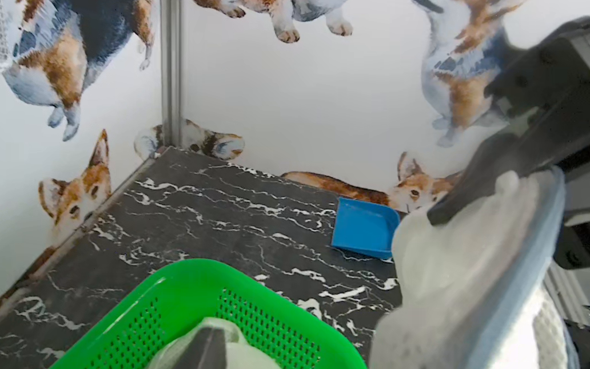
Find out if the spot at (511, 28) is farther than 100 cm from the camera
No.
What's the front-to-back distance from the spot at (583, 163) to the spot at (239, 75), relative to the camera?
58.7 cm.
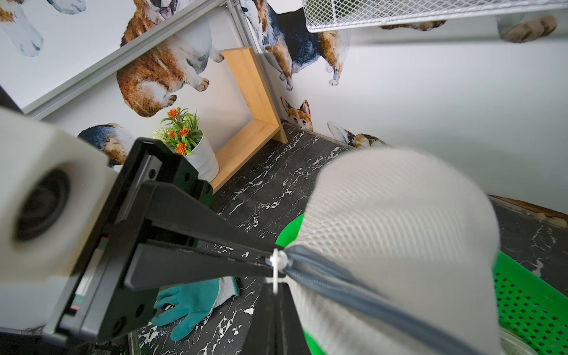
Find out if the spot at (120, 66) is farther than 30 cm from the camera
Yes.
